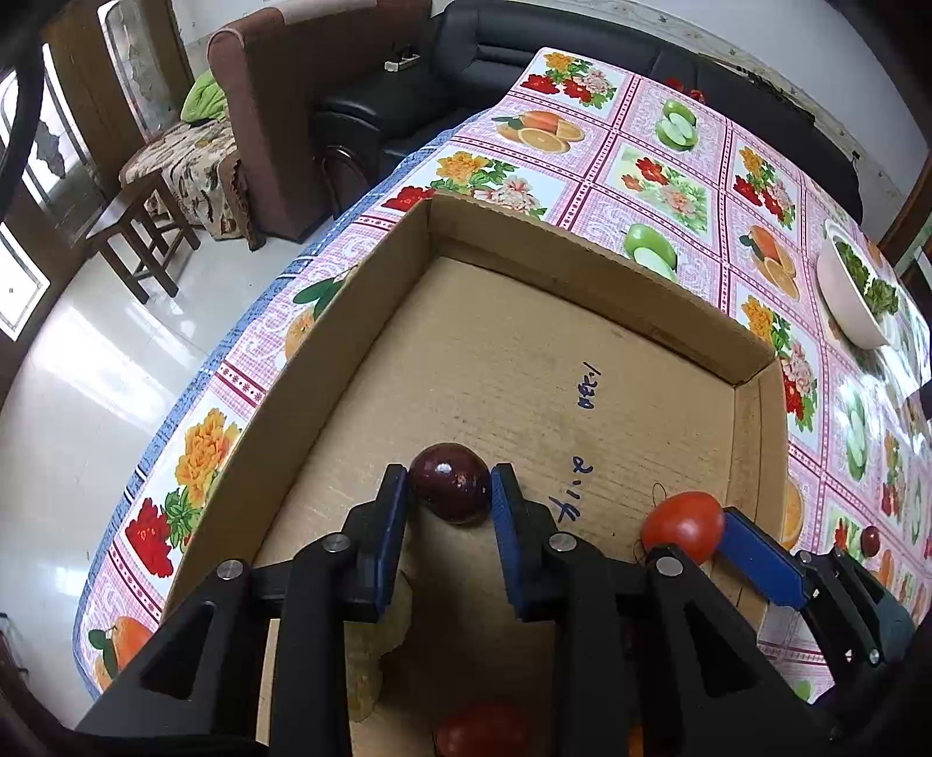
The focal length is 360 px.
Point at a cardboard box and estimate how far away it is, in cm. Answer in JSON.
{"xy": [583, 274], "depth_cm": 15.7}
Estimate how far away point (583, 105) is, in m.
0.265
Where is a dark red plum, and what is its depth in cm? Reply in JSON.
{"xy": [450, 491], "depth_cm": 11.1}
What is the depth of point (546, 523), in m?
0.089
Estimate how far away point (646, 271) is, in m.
0.142
